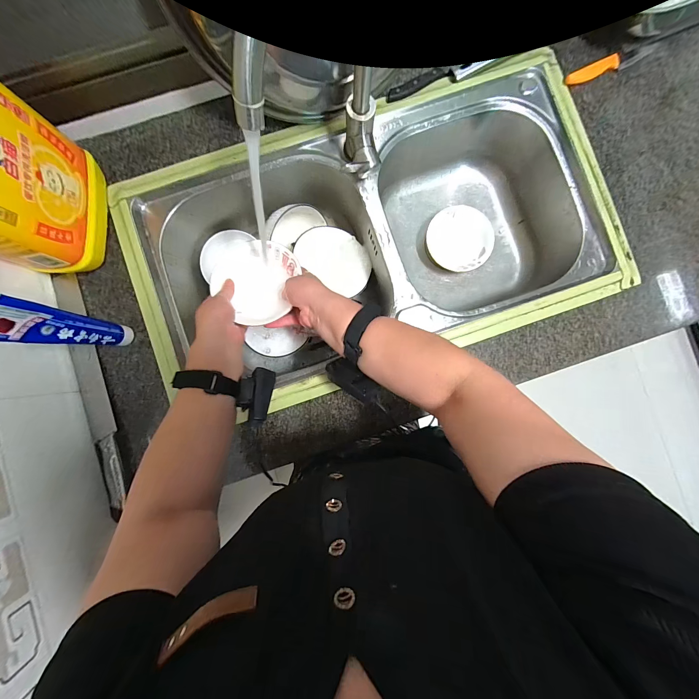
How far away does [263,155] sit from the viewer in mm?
492

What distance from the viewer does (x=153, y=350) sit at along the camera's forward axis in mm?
469

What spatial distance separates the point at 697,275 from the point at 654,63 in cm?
37.0

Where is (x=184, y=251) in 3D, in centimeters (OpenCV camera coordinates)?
(-30.9, -18.3, 55.1)

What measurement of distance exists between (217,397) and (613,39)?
2.801 feet

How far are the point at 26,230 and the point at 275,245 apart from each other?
0.297 metres

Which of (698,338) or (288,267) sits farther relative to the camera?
(698,338)

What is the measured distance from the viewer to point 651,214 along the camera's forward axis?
487mm

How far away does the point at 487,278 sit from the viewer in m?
0.632

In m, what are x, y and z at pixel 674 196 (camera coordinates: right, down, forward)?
(0.540, -0.255, 0.490)

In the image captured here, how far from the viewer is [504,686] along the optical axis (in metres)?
0.114

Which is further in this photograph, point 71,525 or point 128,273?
point 128,273

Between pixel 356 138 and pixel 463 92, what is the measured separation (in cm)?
22.5

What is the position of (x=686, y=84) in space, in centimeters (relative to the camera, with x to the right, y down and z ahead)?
(57.3, -45.2, 50.2)

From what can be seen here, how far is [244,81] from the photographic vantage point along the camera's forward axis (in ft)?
0.724

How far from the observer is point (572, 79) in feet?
1.620

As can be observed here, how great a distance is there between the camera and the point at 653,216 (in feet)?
1.599

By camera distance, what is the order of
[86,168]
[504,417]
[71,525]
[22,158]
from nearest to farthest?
[504,417] → [22,158] → [71,525] → [86,168]

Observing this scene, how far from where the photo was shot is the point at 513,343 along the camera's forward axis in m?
0.477

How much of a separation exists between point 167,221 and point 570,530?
2.065ft

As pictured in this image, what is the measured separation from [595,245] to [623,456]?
1.394 m

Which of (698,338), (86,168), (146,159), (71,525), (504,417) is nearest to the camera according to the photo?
(504,417)

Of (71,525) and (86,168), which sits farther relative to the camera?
(86,168)
